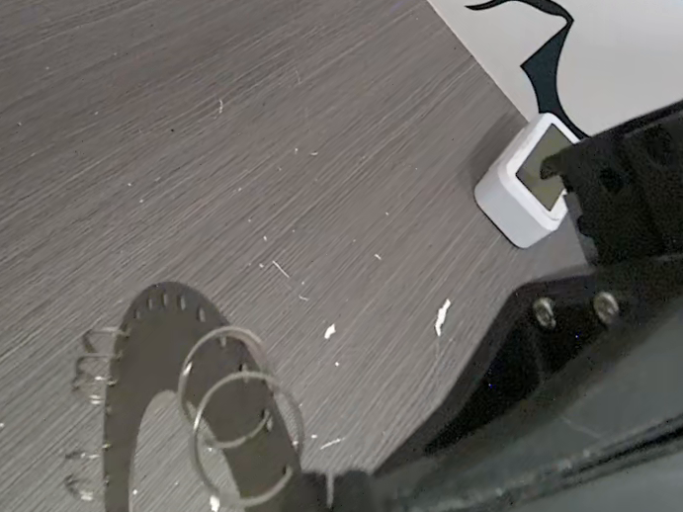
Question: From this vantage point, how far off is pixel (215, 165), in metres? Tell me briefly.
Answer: Pixel (215, 165) is at a depth of 0.513 metres.

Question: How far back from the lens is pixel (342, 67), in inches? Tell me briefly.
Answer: In this image, the depth of pixel (342, 67) is roughly 24.7 inches.

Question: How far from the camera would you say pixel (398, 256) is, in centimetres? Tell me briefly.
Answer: Along the camera's viewing axis, pixel (398, 256) is 57.6 centimetres out.

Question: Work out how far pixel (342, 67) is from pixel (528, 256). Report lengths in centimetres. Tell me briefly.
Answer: The direct distance between pixel (342, 67) and pixel (528, 256) works out to 24.9 centimetres.

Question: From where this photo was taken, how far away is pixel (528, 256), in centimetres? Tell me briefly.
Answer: The depth of pixel (528, 256) is 66.0 centimetres.

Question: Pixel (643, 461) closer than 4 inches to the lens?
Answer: No.

